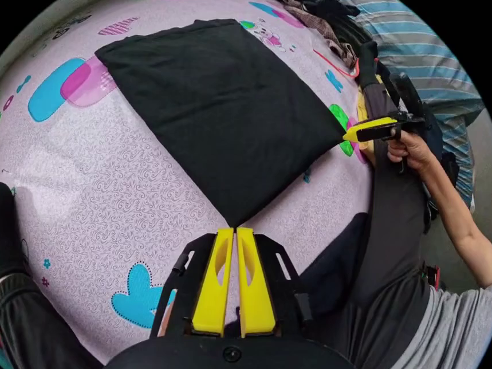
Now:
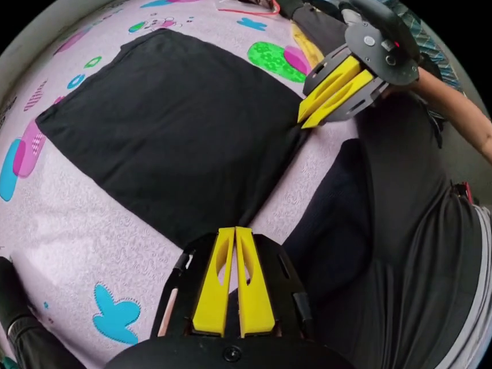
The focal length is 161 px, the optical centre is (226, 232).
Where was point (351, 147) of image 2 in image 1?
[360, 218]
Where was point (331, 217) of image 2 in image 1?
[333, 266]
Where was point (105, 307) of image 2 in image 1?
[135, 287]
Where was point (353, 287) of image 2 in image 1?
[331, 317]
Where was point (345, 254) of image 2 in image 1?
[330, 293]
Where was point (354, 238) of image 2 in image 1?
[339, 283]
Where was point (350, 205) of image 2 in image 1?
[346, 261]
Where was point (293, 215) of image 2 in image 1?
[311, 255]
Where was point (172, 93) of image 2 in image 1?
[272, 124]
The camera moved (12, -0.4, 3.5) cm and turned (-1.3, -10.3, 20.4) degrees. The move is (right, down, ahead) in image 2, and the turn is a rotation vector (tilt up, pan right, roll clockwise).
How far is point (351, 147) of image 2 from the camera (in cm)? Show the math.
In image 1: (360, 218)
Lens distortion: too large to triangulate
Depth ≈ 22.1 cm
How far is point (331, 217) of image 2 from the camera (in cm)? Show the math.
In image 1: (333, 266)
Lens distortion: too large to triangulate
Depth ≈ 19.8 cm
